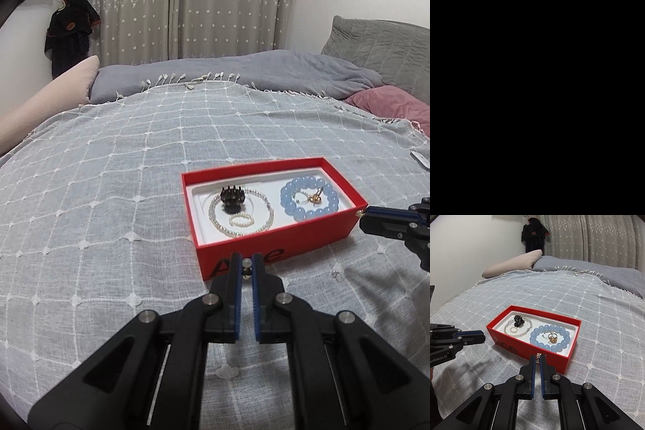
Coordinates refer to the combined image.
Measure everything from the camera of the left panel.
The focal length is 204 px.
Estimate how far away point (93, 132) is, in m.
0.38
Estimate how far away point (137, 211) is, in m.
0.22
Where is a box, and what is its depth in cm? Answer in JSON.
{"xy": [281, 238], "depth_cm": 16.7}
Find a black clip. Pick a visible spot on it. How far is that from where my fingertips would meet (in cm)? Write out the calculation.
Where the fingertips would meet: pixel (245, 261), depth: about 13.1 cm
Black clip: pixel (232, 198), depth: about 19.2 cm
Ahead = object depth - fingertip depth = 19.2 - 13.1 = 6.1 cm
Right of the fingertips: about -1.2 cm
Down from the fingertips: about -4.5 cm
Straight-line distance = sqrt(ahead^2 + right^2 + down^2) = sqrt(6.1^2 + (-1.2)^2 + (-4.5)^2) = 7.7 cm
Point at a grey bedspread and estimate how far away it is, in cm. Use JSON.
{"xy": [105, 185], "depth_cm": 25.2}
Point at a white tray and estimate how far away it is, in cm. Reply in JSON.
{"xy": [201, 198], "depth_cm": 19.9}
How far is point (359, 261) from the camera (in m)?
0.20
